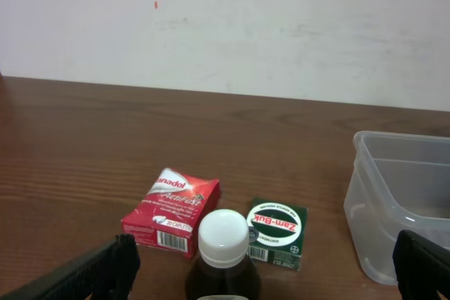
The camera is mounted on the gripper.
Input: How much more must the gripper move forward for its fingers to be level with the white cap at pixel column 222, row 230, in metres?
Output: ~0.051 m.
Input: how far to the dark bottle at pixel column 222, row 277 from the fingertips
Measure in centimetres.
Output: ~8.5 cm.
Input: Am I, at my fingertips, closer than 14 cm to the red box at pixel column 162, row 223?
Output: No.
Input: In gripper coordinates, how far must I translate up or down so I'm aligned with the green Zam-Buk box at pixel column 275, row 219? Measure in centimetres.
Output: 11.5 cm down.
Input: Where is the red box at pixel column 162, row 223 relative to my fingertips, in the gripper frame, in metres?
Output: 0.091 m left, 0.101 m down and 0.126 m forward.
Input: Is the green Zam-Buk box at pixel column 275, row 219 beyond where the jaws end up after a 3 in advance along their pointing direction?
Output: Yes.
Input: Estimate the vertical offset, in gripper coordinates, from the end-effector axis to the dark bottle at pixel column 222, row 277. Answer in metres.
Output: 0.070 m down.
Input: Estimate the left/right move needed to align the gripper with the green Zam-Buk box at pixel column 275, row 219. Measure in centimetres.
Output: 1.7 cm right.
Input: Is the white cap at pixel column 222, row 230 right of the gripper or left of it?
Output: Left.
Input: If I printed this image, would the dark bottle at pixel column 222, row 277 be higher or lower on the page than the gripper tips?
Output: Lower.
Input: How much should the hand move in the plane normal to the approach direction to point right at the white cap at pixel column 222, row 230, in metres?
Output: 0.021 m left and 0.040 m down.
